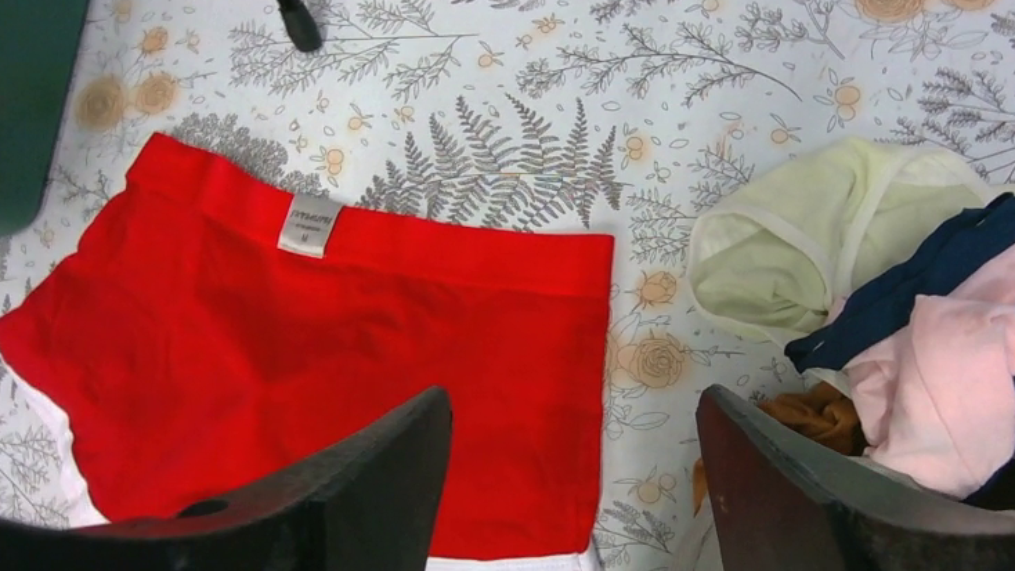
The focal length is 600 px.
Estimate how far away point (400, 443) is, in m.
0.108
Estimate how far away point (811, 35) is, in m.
0.330
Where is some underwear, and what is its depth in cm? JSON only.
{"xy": [219, 350], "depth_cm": 32.7}
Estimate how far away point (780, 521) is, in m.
0.090
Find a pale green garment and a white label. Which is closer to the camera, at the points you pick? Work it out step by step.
Pale green garment: at (837, 213), depth ≈ 29.4 cm
White label: at (313, 213), depth ≈ 35.3 cm
Compare the depths: 29.4 < 35.3
Closer: pale green garment
